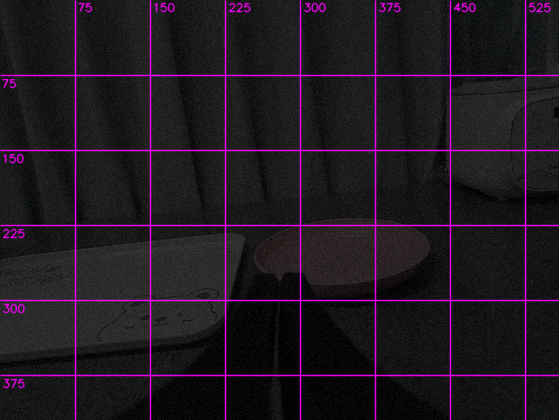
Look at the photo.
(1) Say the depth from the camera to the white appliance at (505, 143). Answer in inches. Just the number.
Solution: 24.8
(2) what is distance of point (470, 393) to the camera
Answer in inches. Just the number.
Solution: 11.9
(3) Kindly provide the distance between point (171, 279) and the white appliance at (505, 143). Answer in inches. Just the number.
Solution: 19.6
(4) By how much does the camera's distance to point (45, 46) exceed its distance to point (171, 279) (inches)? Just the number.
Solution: 10.9
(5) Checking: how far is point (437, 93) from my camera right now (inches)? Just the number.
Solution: 31.9
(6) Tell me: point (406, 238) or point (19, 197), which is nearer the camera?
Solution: point (406, 238)
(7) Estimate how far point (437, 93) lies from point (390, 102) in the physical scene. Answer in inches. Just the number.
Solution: 3.4
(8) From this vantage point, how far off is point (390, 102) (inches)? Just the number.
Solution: 32.2
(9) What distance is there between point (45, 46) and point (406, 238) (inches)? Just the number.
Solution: 29.1
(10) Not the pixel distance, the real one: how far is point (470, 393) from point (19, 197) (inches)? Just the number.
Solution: 34.8
